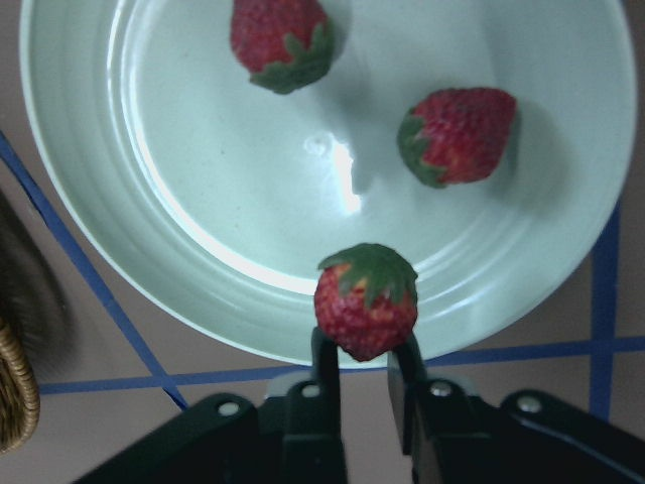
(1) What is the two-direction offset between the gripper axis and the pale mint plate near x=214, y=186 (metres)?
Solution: 0.059 metres left; 0.053 metres up.
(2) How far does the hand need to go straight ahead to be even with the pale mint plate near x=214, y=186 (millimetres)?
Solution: 41 millimetres.
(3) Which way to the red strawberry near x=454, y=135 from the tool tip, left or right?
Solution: Right.
